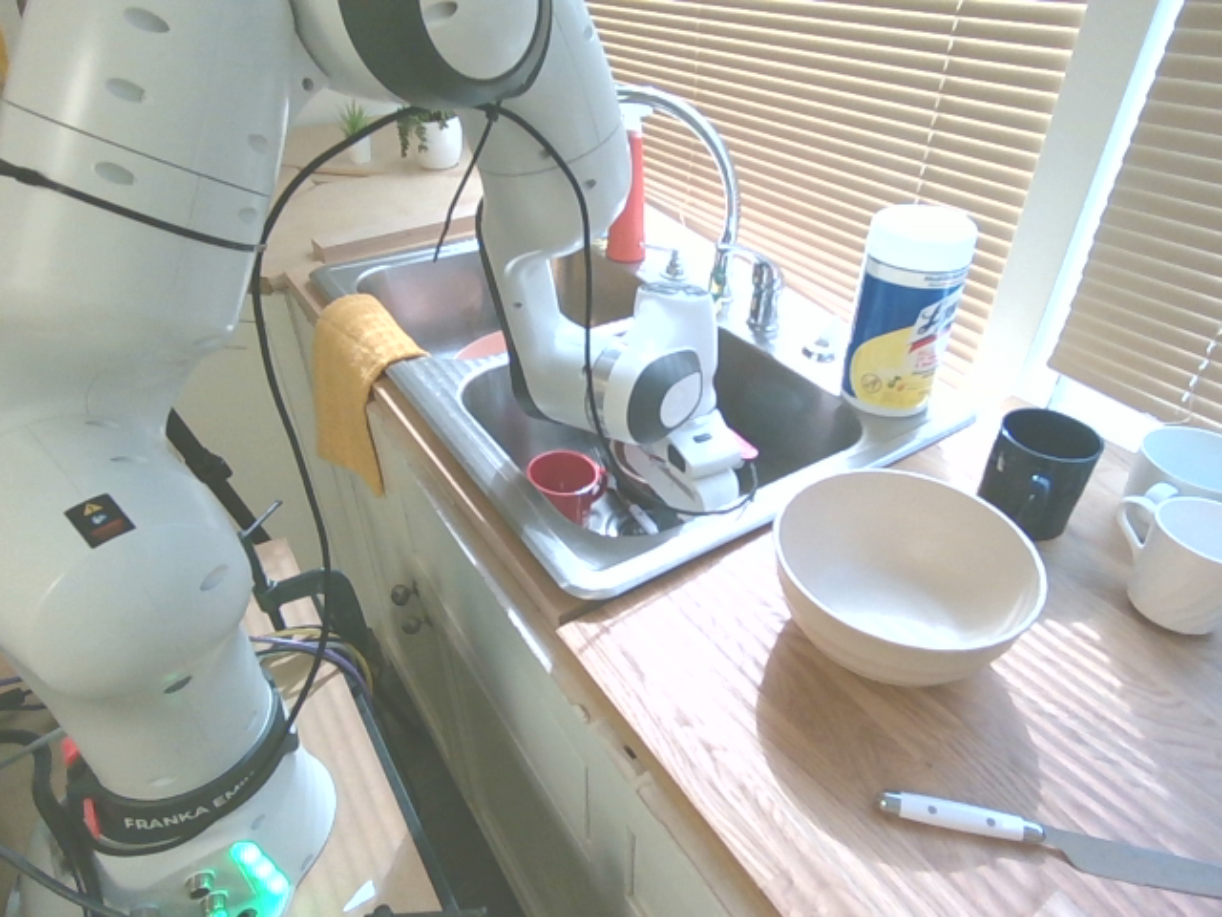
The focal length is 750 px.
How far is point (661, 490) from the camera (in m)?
0.858
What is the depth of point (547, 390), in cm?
70.8
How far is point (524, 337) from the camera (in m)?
0.685
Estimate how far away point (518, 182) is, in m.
0.500
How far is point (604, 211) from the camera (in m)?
0.521
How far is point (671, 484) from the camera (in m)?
0.829
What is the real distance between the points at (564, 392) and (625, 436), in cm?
7.1
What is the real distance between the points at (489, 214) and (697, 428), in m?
0.317
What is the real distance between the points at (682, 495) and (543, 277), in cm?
28.3
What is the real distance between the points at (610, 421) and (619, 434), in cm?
1.7
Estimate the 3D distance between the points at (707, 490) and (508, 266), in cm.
30.2
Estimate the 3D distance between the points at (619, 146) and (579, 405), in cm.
25.2
